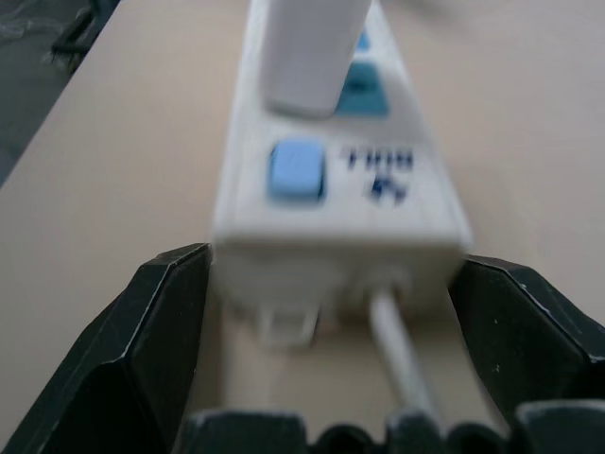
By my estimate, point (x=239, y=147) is 9 cm from the camera.
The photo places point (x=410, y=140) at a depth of 9 cm.
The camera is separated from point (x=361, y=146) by 9 cm.
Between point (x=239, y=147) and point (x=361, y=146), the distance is 3 cm.
